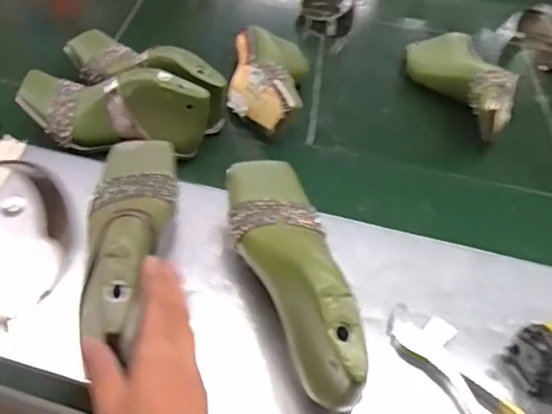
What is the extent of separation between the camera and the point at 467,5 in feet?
4.216

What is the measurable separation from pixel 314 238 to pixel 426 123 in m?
0.489

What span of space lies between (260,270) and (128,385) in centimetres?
17.9

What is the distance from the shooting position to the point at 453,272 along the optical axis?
1.984 ft

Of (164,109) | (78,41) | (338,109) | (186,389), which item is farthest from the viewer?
(338,109)

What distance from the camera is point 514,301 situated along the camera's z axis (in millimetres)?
595

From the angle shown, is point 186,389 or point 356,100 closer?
point 186,389

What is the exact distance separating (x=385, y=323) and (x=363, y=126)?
0.343m

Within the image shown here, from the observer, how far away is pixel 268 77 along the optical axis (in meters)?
0.728

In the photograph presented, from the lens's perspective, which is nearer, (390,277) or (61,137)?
(390,277)

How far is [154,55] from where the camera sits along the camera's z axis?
679mm

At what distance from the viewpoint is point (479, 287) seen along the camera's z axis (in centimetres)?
59.9

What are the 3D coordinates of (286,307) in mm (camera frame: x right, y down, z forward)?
(6, 79, 489)

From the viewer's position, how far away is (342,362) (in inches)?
17.04

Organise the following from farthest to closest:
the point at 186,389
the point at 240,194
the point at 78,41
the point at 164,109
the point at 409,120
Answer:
the point at 409,120
the point at 78,41
the point at 164,109
the point at 240,194
the point at 186,389

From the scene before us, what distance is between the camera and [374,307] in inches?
22.16

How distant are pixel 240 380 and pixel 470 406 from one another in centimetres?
17.8

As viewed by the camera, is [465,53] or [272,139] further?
[465,53]

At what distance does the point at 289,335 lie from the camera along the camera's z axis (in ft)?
1.625

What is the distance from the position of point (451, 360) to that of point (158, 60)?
1.412 feet

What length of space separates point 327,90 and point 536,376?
0.442m

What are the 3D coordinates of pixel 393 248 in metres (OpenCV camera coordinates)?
(0.108, 0.038, 0.608)

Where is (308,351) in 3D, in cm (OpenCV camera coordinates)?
(2.1, 10.8, 46.8)
